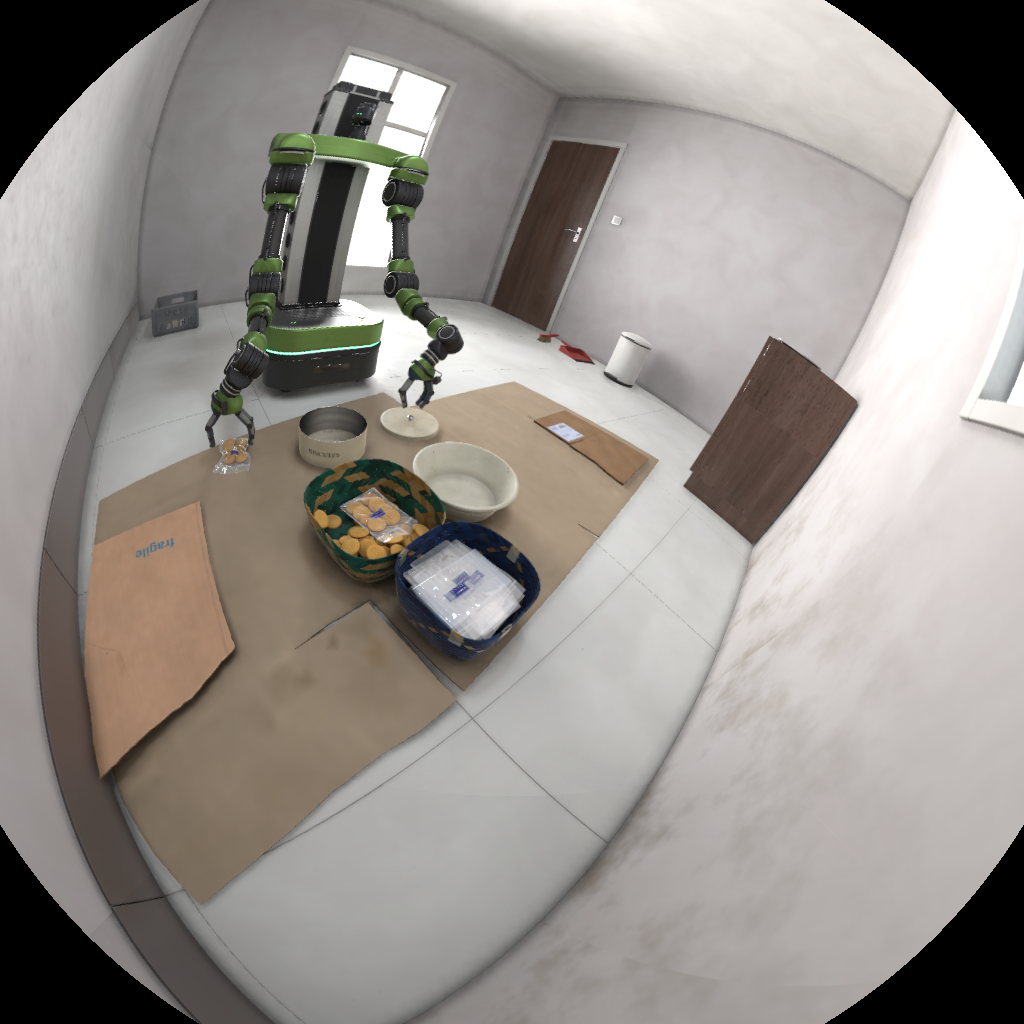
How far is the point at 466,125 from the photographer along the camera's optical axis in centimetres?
176.6

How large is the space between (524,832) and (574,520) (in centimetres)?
81.3

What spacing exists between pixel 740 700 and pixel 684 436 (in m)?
1.93

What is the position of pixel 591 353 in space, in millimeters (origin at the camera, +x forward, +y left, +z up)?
(2872, -687, 1370)

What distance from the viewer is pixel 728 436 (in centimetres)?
130.4

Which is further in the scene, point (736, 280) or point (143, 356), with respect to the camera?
point (736, 280)

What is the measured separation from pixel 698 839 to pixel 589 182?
12.650 ft

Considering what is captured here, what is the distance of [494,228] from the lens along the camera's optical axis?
2831 millimetres

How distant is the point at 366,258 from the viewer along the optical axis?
7.602 feet

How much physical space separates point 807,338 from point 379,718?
2939 mm

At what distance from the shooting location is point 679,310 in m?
2.24

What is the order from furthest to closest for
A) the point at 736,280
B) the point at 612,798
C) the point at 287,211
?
the point at 736,280, the point at 287,211, the point at 612,798

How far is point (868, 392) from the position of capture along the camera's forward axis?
80.5cm

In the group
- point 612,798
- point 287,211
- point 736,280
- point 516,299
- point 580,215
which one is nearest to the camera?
point 612,798

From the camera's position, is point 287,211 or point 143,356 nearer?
point 287,211

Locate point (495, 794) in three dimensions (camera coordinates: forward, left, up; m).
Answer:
(0.454, 0.026, -0.451)

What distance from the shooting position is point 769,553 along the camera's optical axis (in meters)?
1.03

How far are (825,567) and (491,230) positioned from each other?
379.6cm

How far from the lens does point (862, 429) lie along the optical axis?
728mm

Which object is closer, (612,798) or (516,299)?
(612,798)

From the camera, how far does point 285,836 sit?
291 millimetres

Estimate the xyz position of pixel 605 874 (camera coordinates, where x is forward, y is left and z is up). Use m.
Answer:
(0.332, -0.140, -0.542)

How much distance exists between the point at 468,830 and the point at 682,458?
1869mm
